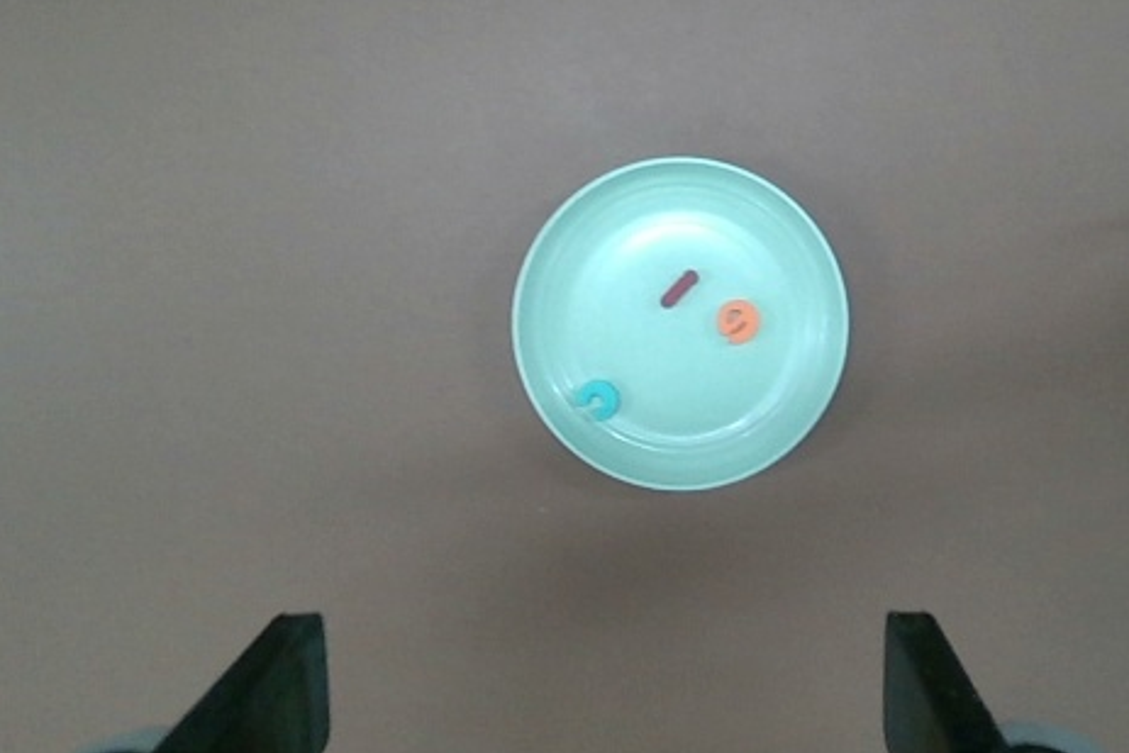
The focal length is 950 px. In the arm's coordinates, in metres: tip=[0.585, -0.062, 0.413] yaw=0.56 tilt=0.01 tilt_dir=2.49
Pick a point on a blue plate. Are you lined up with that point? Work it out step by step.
Blue plate: at (679, 296)
Where the gripper would land: (654, 325)
Error right in the image ≈ 0.015 m
Error up in the image ≈ 0.018 m
Image right, in the arm's axes = (cos(yaw), sin(yaw)) = (cos(0.56), sin(0.56)) = (0.847, 0.531)
Image up, in the arm's axes = (-sin(yaw), cos(yaw)) = (-0.531, 0.847)
Move = error right × image right + error up × image up = 0.015 × (0.847, 0.531) + 0.018 × (-0.531, 0.847) = (0.003, 0.023) m
Goal = tip + move = (0.585, -0.062) + (0.003, 0.023) = (0.588, -0.039) m
Length of the move = √(0.003² + 0.023²) = 0.023 m
Lined up (within 0.02 m)? 0.023 ≥ 0.02, so no
